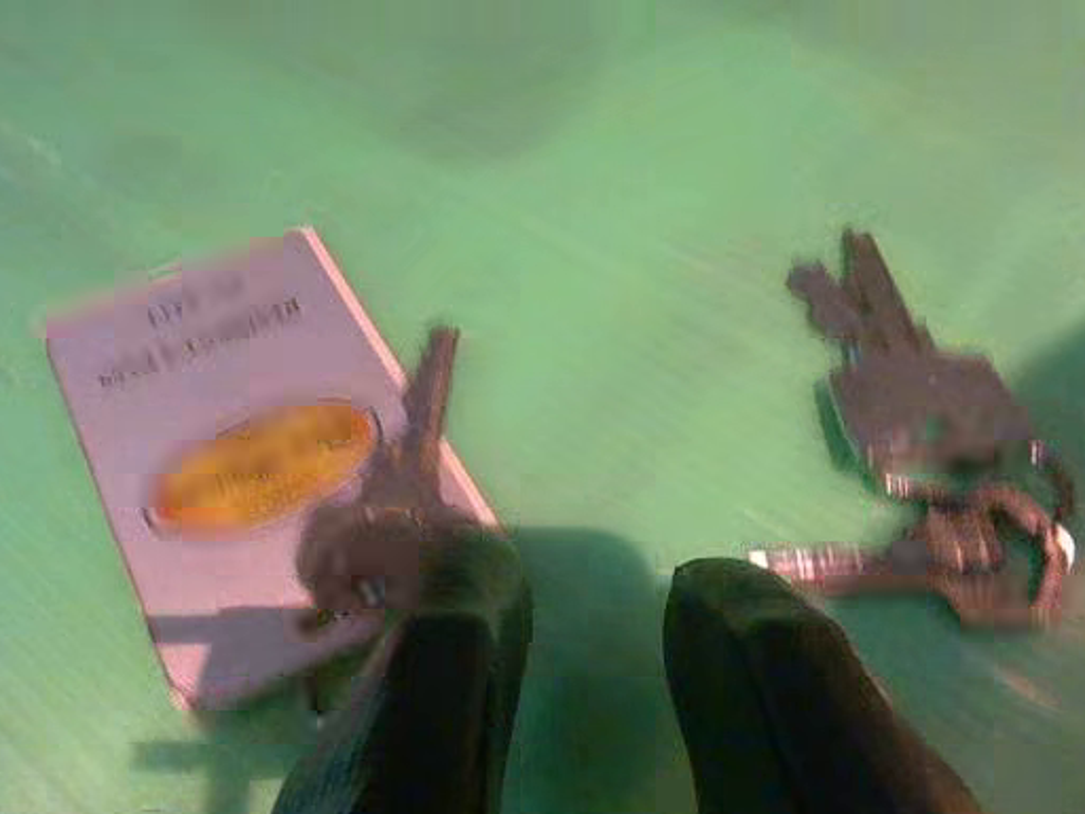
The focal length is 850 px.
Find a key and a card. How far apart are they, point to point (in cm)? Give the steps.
Key: at (916, 407), depth ≈ 12.8 cm
Card: at (231, 385), depth ≈ 13.9 cm
Gap across the image ≈ 10.7 cm
Depth gap = 13.9 − 12.8 = 1.1 cm
Straight-line distance = √(gap across the image² + depth gap²) = √(10.7² + 1.1²) = 10.8 cm
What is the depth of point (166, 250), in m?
0.156
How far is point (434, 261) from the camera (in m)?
0.151
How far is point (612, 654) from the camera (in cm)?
11.6
